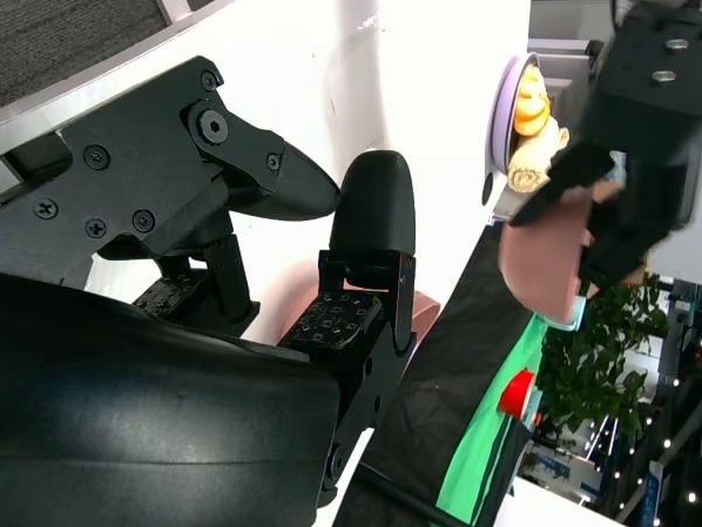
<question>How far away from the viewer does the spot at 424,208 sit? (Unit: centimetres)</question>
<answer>About 56.1 cm.</answer>
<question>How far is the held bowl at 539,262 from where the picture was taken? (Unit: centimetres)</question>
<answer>About 34.7 cm.</answer>
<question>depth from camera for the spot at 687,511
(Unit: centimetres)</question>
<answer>About 483.8 cm.</answer>
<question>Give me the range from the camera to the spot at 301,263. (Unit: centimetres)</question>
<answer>About 36.2 cm.</answer>
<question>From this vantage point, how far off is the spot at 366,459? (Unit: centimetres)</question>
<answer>About 82.8 cm.</answer>
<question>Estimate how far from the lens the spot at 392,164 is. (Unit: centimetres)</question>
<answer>About 14.0 cm.</answer>
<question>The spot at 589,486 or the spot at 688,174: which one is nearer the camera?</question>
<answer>The spot at 688,174.</answer>
